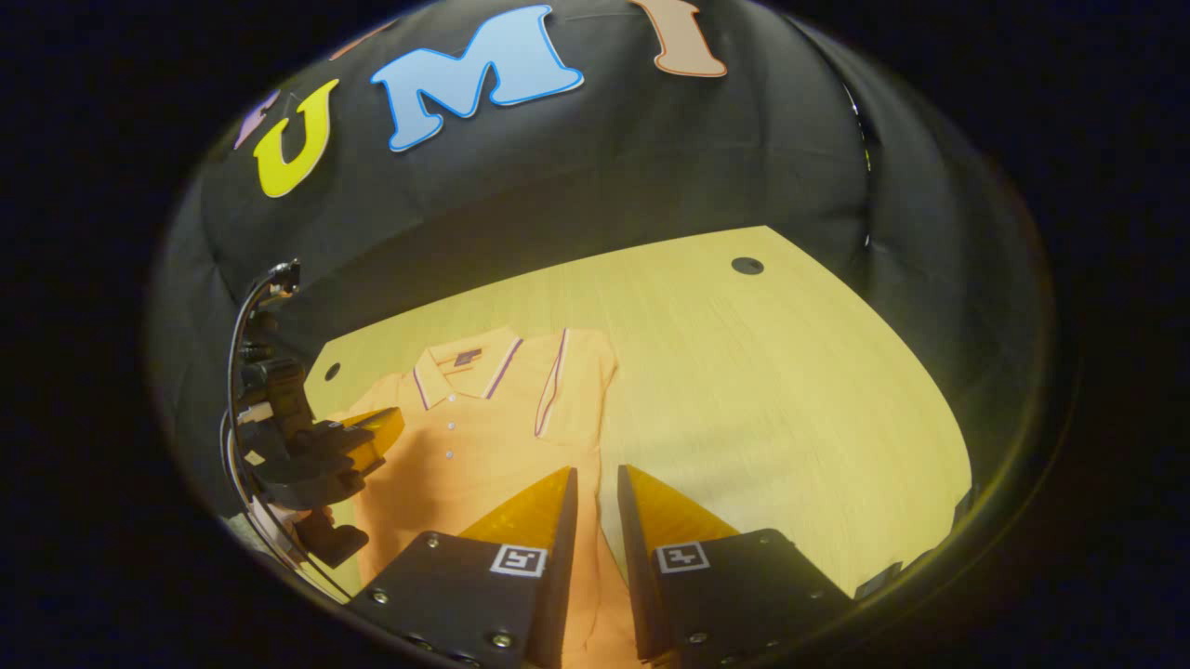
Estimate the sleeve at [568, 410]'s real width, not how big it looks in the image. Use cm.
6.9 cm
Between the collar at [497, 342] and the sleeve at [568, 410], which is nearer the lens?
the sleeve
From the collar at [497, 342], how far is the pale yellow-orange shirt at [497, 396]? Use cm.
11.4 cm
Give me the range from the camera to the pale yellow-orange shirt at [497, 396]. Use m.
0.359 m
